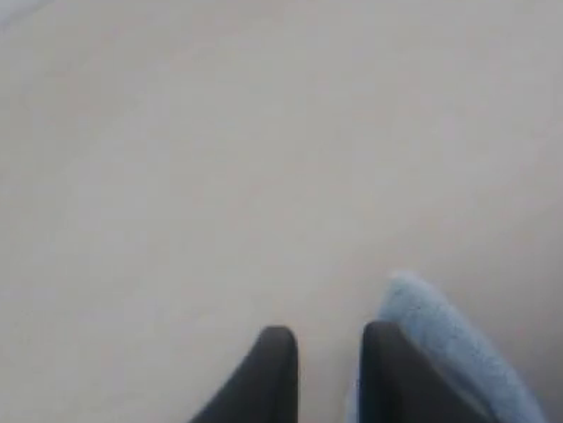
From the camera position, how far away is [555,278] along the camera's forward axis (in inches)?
10.49

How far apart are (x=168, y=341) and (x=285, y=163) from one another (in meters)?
0.098

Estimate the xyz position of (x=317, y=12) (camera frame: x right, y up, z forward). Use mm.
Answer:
(19, 105, 371)

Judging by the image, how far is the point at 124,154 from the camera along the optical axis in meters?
0.369

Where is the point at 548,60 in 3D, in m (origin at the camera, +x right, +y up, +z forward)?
(0.120, 0.068, 0.311)

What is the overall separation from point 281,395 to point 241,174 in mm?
250

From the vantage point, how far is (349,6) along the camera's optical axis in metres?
0.365

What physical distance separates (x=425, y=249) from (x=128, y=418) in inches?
5.64

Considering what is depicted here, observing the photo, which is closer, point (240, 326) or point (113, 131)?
point (240, 326)

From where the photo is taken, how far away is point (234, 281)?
31.3cm

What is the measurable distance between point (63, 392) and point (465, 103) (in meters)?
0.221

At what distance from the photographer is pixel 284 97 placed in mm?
352

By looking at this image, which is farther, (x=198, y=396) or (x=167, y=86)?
(x=167, y=86)

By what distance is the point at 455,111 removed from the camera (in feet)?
1.035

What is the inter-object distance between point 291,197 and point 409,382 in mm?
234

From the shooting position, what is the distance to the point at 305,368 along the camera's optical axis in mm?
284

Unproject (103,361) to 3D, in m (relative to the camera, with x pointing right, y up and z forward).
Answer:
(-0.079, -0.066, 0.317)

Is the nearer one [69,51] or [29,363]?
[29,363]

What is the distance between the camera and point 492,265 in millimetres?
277

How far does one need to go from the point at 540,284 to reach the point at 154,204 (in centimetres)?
18.4

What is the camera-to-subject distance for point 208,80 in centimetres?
37.3
